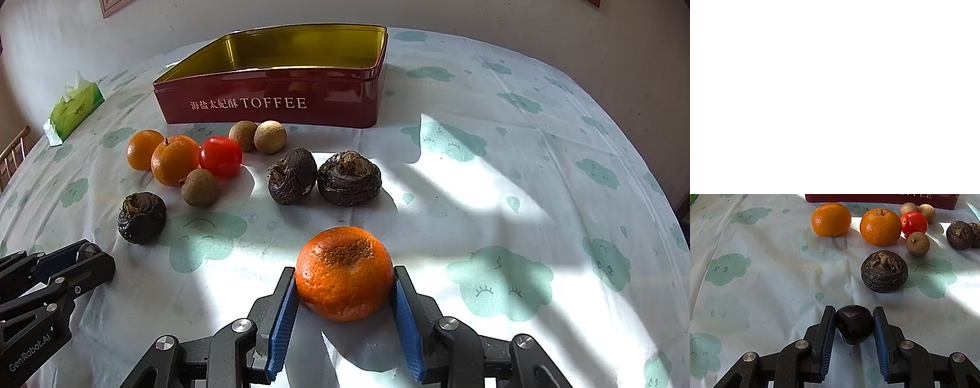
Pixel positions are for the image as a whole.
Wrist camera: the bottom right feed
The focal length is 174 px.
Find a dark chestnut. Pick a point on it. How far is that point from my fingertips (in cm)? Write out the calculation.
Where the fingertips would meet: pixel (853, 310), depth ~ 13.1 cm
Dark chestnut: pixel (854, 323), depth ~ 10.4 cm
Forward = object depth - fingertip depth = 10.4 - 13.1 = -2.7 cm
Right of the fingertips ~ 0.1 cm
Down from the fingertips ~ 0.1 cm
Distance = sqrt(forward**2 + right**2 + down**2) = sqrt((-2.7)**2 + 0.1**2 + 0.1**2) = 2.7 cm
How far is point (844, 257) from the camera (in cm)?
16.7
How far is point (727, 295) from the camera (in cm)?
13.4
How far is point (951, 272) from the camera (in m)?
0.159
